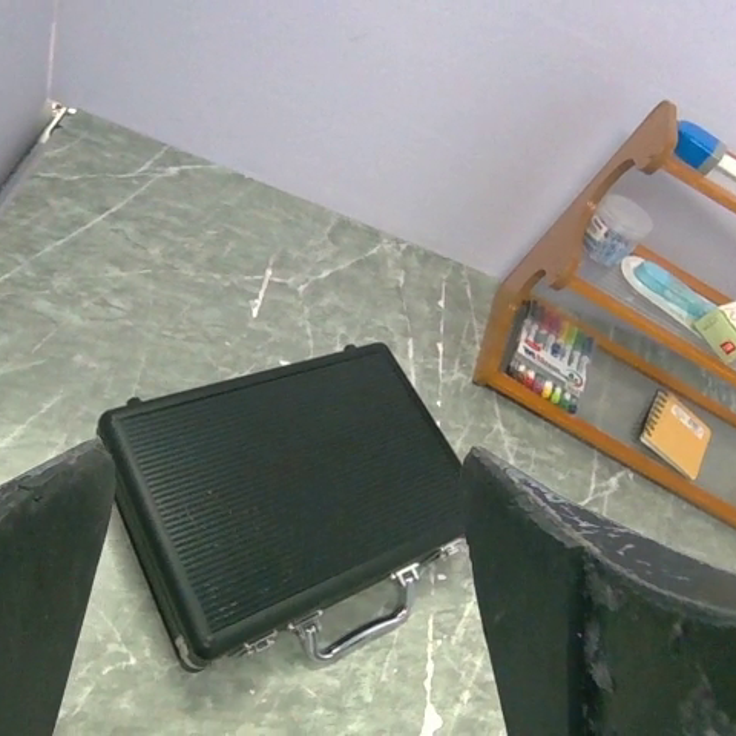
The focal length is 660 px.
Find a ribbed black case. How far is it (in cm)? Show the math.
Location: (289, 463)
Edges: (239, 377), (337, 600)
Size in pixels = sqrt((337 - 239)^2 + (600 - 377)^2) = 244 px
Physical size: about 20.4 cm
Distance from the camera = focal length * physical size / size in pixels = 660 * 20.4 / 244 = 55.2 cm
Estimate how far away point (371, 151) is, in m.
0.80
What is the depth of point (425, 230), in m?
0.87
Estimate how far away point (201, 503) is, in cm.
50.9
